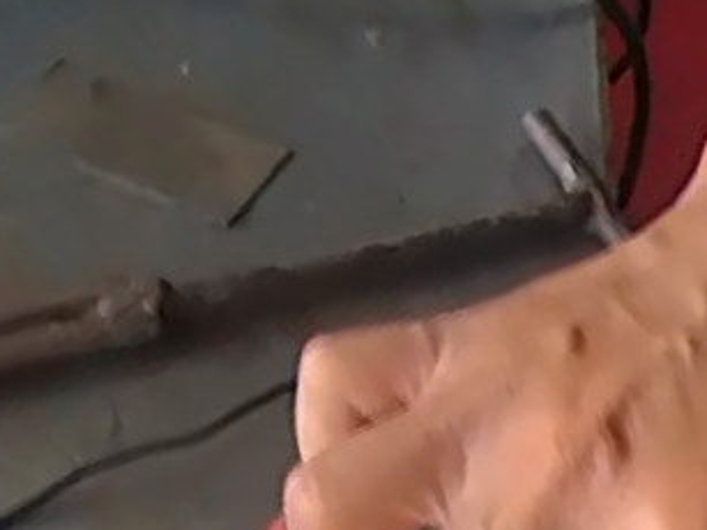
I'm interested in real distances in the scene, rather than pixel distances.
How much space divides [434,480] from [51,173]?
188 millimetres

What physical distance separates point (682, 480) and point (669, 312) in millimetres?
38

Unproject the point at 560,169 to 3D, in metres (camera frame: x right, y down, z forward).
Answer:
(0.062, -0.029, 0.439)

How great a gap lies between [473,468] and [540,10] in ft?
0.898

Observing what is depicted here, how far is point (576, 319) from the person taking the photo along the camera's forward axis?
289 millimetres

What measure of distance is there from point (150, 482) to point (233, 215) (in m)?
0.100

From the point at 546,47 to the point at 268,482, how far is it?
219mm

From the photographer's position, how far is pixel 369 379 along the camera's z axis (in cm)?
29.3

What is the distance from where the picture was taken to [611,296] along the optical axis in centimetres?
29.5

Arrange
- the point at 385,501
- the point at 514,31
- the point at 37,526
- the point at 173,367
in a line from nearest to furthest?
the point at 385,501
the point at 37,526
the point at 173,367
the point at 514,31

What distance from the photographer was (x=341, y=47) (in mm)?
478

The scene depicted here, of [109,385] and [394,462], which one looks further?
[109,385]

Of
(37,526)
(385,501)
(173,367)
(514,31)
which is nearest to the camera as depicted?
(385,501)

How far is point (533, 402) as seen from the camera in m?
0.275

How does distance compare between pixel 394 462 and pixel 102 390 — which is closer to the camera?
pixel 394 462

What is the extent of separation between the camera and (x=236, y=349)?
0.380 m

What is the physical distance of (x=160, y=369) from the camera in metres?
0.370

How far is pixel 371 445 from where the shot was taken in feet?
0.899

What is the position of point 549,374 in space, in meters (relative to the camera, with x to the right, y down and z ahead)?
(0.037, 0.021, 0.279)

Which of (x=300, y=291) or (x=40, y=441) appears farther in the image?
(x=300, y=291)

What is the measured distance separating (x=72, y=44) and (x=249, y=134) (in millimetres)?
71

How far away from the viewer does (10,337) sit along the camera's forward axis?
0.357 m

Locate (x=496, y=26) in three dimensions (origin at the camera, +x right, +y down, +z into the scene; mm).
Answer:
(50, -83, 503)
